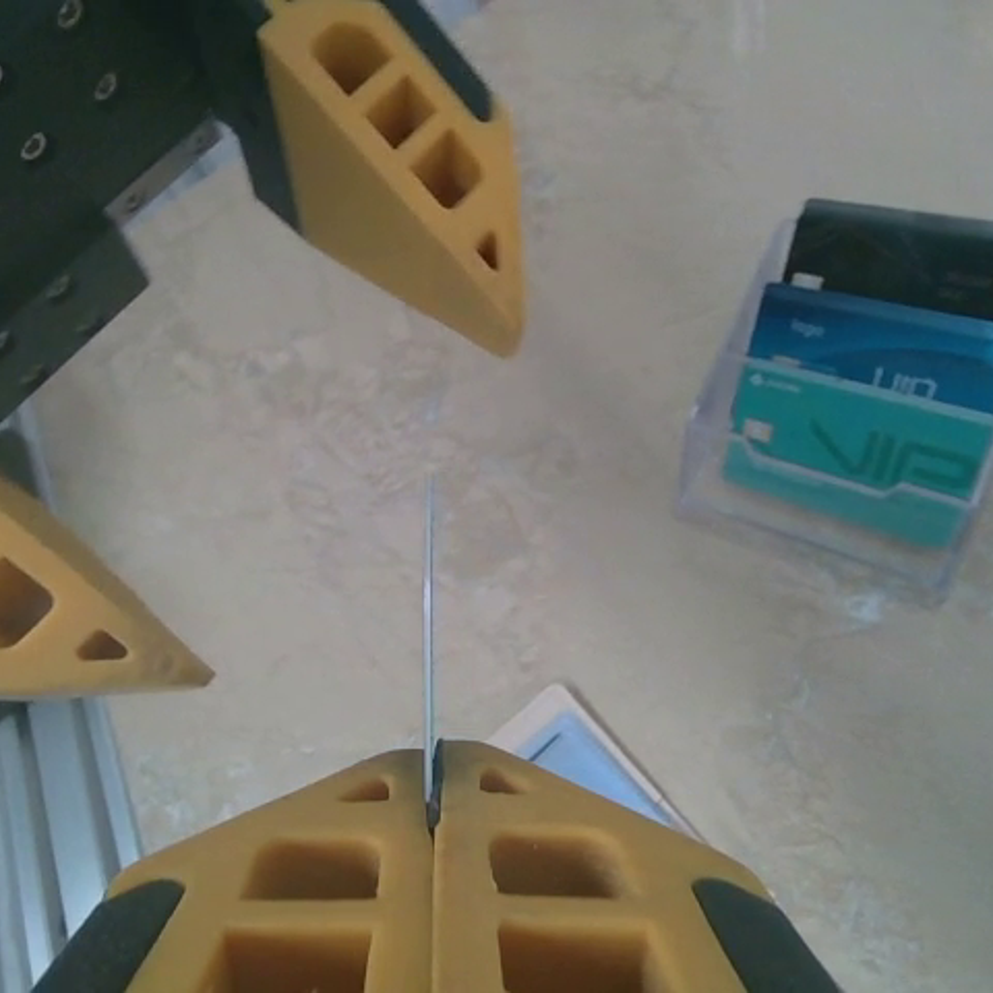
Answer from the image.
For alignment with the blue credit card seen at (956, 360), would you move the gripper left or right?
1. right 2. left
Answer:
1.
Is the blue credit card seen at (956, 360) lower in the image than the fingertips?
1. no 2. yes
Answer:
1.
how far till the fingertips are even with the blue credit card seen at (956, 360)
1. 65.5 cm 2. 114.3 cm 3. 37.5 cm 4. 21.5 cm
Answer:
4.
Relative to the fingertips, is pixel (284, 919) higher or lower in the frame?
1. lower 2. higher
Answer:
1.
